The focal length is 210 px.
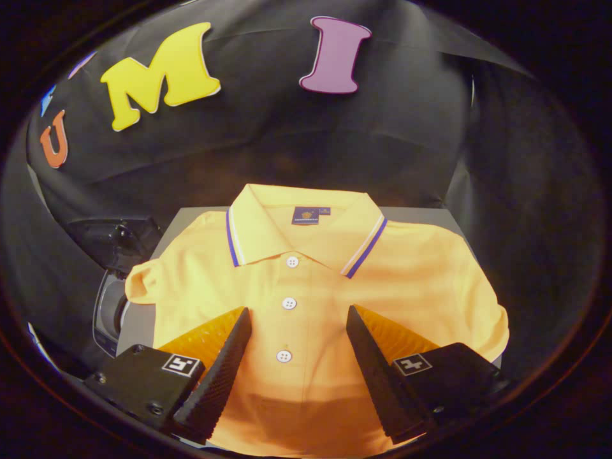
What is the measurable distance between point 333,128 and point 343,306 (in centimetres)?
50.2

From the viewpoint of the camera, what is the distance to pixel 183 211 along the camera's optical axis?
261 mm

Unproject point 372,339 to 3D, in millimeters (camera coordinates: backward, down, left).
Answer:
(-85, 63, -34)

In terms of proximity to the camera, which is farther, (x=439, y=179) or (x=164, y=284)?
(x=439, y=179)

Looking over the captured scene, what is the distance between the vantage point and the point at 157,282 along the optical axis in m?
0.142

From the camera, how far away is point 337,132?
48.4 cm

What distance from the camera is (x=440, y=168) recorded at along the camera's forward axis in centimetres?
48.0

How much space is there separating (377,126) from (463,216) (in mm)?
370

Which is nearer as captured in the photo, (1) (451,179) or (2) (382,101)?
(2) (382,101)

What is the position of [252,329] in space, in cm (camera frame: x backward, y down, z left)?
(-11.4, 7.4, 3.4)

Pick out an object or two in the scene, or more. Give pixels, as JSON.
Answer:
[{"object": "folded yellow polo shirt", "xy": [296, 280]}]

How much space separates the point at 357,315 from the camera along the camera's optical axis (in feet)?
0.368

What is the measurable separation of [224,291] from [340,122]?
0.510 meters

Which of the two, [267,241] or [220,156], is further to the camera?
[220,156]

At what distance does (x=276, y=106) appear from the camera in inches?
16.23

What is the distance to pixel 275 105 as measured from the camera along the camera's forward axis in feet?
1.345

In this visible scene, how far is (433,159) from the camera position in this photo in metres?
0.465

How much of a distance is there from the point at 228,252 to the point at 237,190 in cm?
51.2
